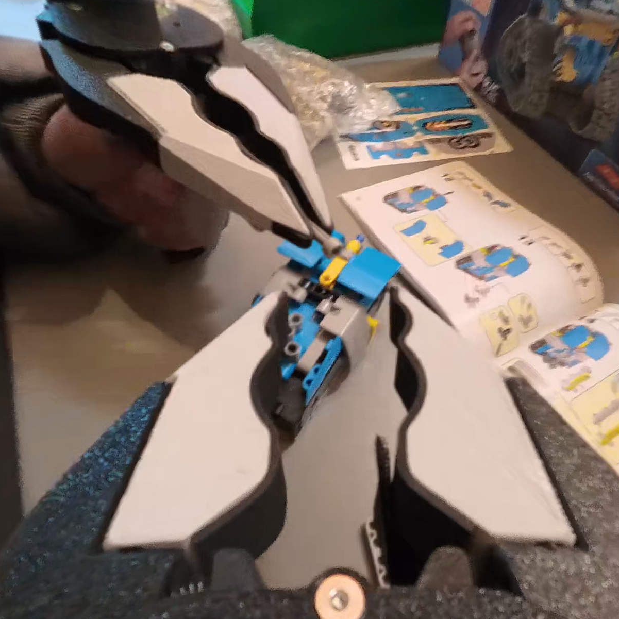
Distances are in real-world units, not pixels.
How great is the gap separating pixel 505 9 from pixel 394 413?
38.6 centimetres

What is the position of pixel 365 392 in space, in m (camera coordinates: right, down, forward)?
(0.036, 0.053, 0.251)

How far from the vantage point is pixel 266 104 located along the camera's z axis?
190 mm

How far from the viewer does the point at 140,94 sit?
0.574ft

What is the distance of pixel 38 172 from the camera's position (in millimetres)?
251

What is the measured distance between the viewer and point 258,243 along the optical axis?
0.321 metres

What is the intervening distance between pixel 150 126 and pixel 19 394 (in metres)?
0.177

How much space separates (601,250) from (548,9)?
0.206m

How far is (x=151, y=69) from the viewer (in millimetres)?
197

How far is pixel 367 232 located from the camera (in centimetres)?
32.8

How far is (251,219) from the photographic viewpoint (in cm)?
16.1

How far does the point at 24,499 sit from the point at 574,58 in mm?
490

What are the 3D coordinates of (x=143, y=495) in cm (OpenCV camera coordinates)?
(-2.7, 3.1, 6.9)

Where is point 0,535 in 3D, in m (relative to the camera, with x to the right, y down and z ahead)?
(-0.137, 0.104, 0.195)

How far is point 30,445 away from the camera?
23.1cm

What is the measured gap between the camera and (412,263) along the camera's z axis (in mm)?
296

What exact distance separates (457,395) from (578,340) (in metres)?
0.229
